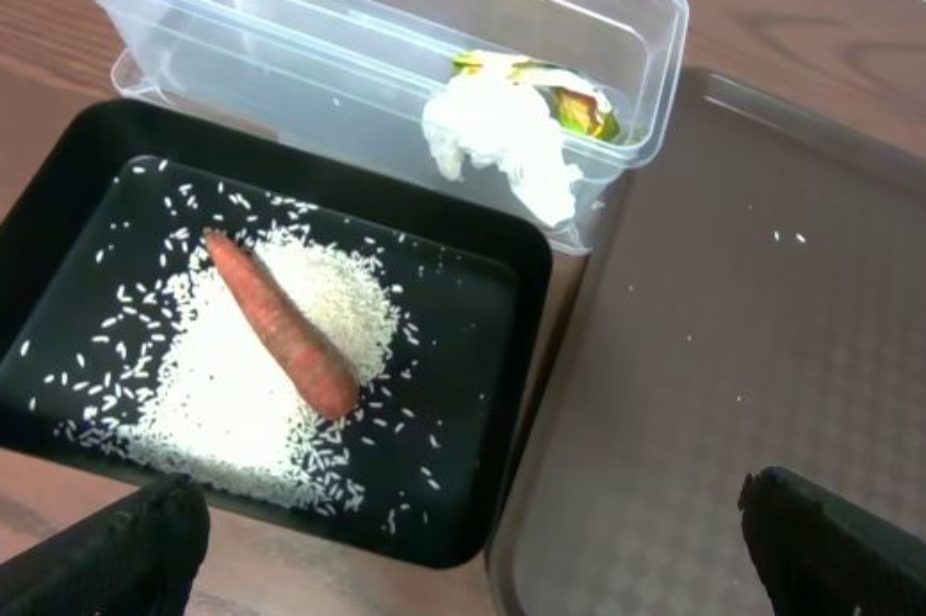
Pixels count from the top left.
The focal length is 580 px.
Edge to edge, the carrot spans 2.4 centimetres.
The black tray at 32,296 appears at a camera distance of 30.6 centimetres.
